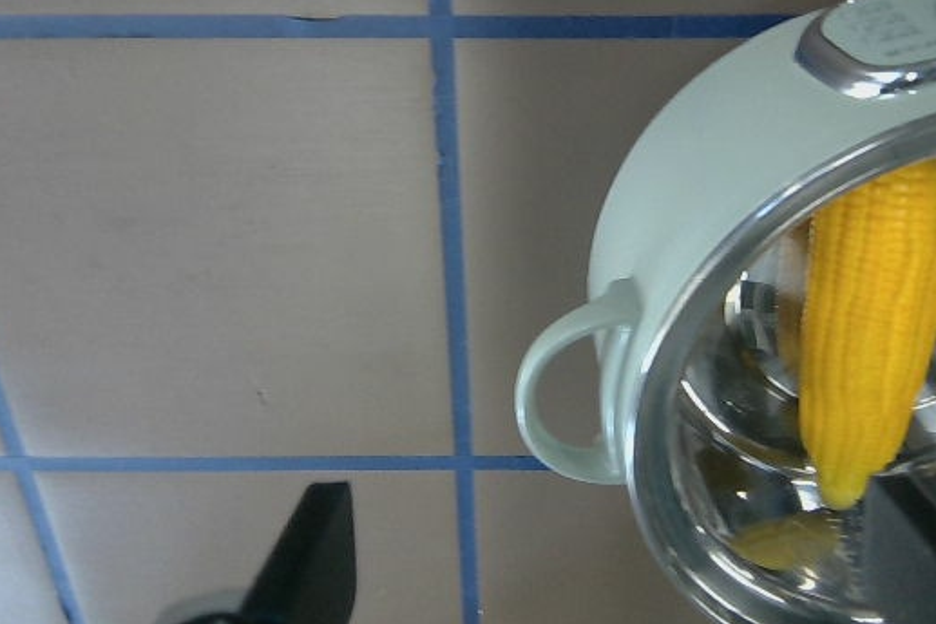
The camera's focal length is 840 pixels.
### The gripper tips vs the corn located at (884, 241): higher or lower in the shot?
In the shot, the gripper tips appear lower than the corn located at (884, 241).

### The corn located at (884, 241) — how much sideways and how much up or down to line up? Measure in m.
0.11 m right and 0.03 m up, roughly.

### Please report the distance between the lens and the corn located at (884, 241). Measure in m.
About 0.29 m.

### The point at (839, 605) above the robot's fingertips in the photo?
No.

